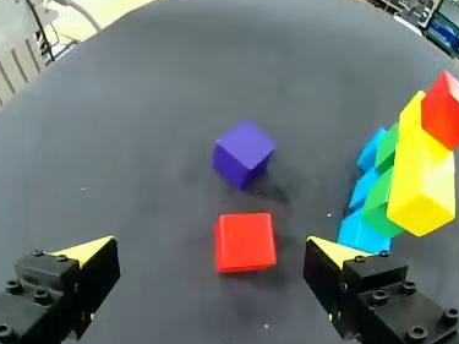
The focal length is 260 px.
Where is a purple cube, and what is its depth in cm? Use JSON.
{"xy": [244, 149], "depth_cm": 16.4}
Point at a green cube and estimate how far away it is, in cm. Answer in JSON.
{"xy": [375, 211], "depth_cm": 13.1}
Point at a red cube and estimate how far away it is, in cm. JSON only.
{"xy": [244, 235], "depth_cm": 13.4}
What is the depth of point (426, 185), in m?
0.09
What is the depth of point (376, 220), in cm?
13.2
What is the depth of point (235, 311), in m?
0.14
